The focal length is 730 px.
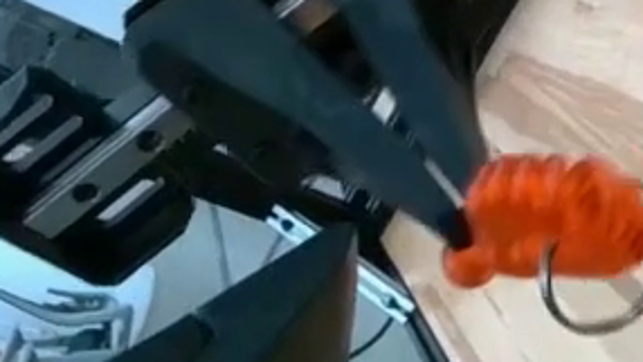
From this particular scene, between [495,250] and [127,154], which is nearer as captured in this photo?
[495,250]

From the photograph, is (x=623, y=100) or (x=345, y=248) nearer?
(x=345, y=248)

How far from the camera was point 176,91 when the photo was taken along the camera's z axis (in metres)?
0.161

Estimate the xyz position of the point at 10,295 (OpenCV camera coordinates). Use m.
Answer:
(-1.383, 0.510, 3.620)

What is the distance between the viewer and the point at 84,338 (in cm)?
357.1

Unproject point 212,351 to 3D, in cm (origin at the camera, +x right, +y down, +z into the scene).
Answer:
(-1.0, 1.6, 7.1)

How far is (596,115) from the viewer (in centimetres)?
48.3

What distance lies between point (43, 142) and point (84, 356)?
3.563m

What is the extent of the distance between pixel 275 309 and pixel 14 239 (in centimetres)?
12.7

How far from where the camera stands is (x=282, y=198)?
669 millimetres

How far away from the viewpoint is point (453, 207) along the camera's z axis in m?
0.122

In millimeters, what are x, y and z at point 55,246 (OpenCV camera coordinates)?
(-65, 16, 196)

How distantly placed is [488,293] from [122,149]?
0.390 meters

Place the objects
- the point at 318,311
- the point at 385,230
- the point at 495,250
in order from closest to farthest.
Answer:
the point at 318,311 < the point at 495,250 < the point at 385,230

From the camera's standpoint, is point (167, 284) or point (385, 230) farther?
point (167, 284)

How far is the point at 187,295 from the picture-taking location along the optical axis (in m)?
3.855

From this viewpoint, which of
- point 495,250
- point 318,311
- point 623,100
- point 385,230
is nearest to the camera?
point 318,311

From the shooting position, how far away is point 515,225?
11.6cm

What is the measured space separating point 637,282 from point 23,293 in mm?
3602

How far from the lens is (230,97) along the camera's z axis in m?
0.164

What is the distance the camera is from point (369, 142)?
0.437ft

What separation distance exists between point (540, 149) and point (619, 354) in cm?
17.6

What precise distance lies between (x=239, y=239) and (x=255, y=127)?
3670mm
